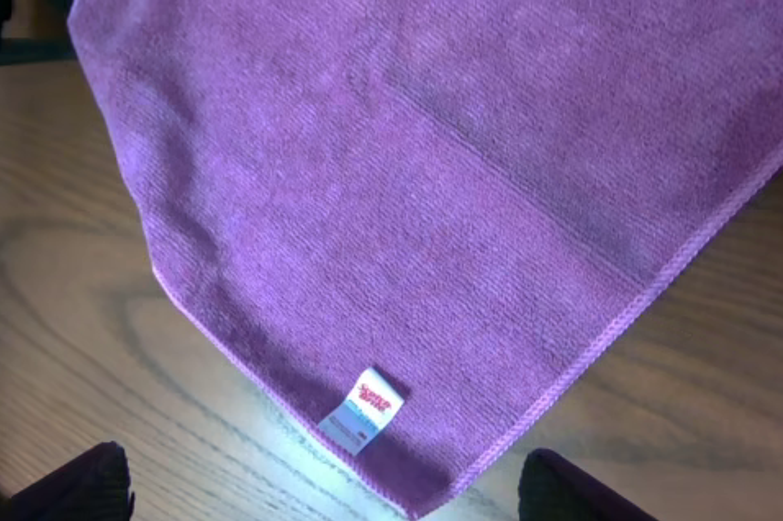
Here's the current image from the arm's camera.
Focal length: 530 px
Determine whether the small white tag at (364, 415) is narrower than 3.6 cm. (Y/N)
Y
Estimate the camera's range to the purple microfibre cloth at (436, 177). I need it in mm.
The camera is 216 mm from the purple microfibre cloth at (436, 177).
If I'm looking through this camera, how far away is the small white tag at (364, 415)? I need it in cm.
Depth: 23.3 cm.
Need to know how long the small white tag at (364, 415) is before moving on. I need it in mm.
It measures roughly 33 mm.
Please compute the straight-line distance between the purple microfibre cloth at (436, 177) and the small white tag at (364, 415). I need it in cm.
My estimate is 10.5 cm.
